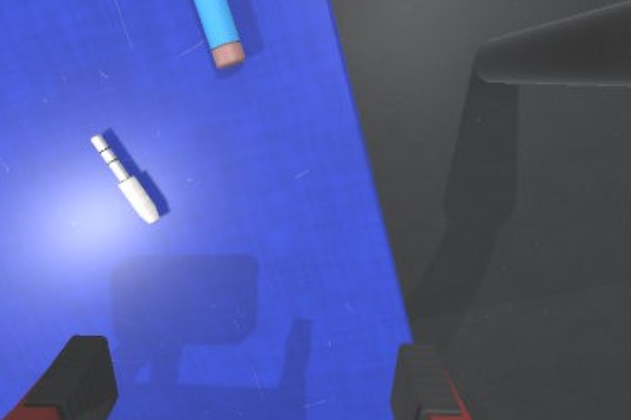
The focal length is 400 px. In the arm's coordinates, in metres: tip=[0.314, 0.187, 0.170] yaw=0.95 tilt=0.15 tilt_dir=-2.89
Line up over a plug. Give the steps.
Plug: pixel (129, 183)
Going straight down, the gripper lands at: (303, 219)
Offset right in the picture ≈ -0.101 m
Offset up in the picture ≈ 0.019 m
Picture right, in the arm's axes = (cos(yaw), sin(yaw)) = (cos(0.95), sin(0.95)) = (0.582, 0.813)
Picture up, in the arm's axes = (-sin(yaw), cos(yaw)) = (-0.813, 0.582)
Move = offset right · picture right + offset up · picture up = -0.101 · (0.582, 0.813) + 0.019 · (-0.813, 0.582) = (-0.074, -0.071) m
Goal = tip + move = (0.314, 0.187) + (-0.074, -0.071) = (0.240, 0.116) m
Length of the move = √((-0.074)² + (-0.071)²) = 0.103 m
Lined up before the move (within 0.02 m)? 0.103 ≥ 0.02, so no
